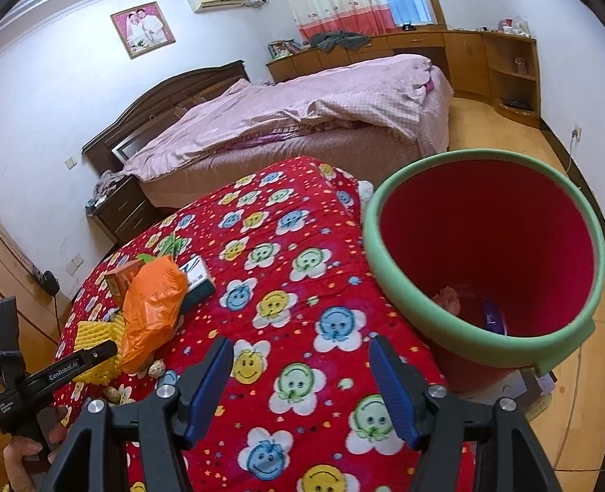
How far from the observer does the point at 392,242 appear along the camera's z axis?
0.851 feet

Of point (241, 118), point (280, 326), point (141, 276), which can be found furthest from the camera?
point (241, 118)

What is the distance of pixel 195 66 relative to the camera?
2.161m

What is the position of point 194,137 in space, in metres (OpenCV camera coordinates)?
(-0.675, -0.706, 1.453)

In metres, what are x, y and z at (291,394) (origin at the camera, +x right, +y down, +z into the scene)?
(-0.007, 0.097, 0.151)

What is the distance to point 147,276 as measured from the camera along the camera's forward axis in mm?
249

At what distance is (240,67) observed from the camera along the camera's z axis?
258.9cm

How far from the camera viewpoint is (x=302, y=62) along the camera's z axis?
2767 mm

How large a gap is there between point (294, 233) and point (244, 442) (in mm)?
201

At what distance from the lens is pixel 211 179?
120.4cm

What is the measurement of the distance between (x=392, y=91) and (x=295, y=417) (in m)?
0.847

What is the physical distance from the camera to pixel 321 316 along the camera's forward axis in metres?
0.190

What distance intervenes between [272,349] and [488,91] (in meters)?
2.968

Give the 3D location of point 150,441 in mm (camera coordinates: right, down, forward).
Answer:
(-40, 50, 45)

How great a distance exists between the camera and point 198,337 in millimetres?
216

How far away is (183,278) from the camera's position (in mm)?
237

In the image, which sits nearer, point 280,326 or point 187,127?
point 280,326

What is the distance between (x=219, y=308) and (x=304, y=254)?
0.095 m

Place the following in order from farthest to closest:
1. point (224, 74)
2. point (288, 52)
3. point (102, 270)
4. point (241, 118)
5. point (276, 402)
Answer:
point (288, 52) > point (224, 74) > point (241, 118) > point (102, 270) > point (276, 402)

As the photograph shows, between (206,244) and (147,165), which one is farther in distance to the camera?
(147,165)

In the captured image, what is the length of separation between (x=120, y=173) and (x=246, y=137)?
1.324m

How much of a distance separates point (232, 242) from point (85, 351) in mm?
211

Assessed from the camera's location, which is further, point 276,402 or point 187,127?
point 187,127
